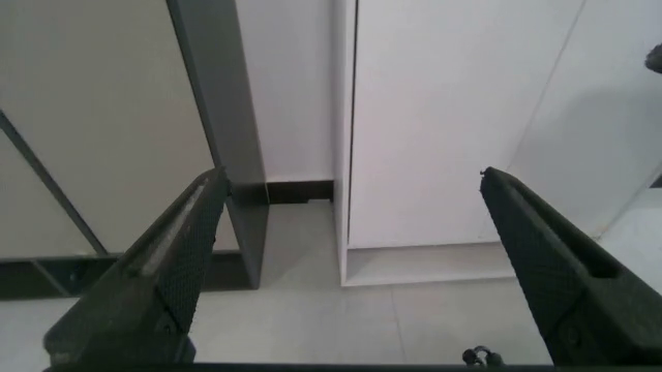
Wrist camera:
Q1. how far between the surface at (490,68) and the surface at (179,135)
A1. 38.0 cm.

Q2. The surface at (110,177): less than 90 cm from camera?
A2. Yes.

Q3. For this image, determine the depth of the surface at (179,135).
A3. 42.4 cm.

Q4. So how far away from us is the surface at (25,291) in this picture?
A4. 65.2 cm.

